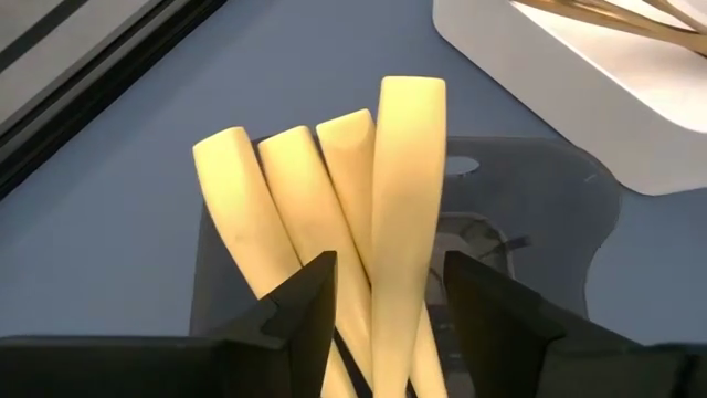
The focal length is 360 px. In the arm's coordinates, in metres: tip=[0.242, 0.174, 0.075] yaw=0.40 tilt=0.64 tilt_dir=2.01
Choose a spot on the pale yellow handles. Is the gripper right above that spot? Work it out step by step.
Pale yellow handles: pixel (409, 189)
Spot straight below the gripper: (389, 265)
Gap right in the picture ≈ 0.005 m
Gap up in the picture ≈ 0.021 m
Picture right, in the arm's axes = (cos(yaw), sin(yaw)) = (cos(0.40), sin(0.40)) = (0.921, 0.389)
Picture up, in the arm's axes = (-sin(yaw), cos(yaw)) = (-0.389, 0.921)
Move = gap right × picture right + gap up × picture up = 0.005 × (0.921, 0.389) + 0.021 × (-0.389, 0.921) = (-0.004, 0.021) m
Goal = tip + move = (0.242, 0.174) + (-0.004, 0.021) = (0.238, 0.195) m
Distance to move = √((-0.004)² + 0.021²) = 0.021 m
Lined up (within 0.02 m)? 0.021 ≥ 0.02, so no
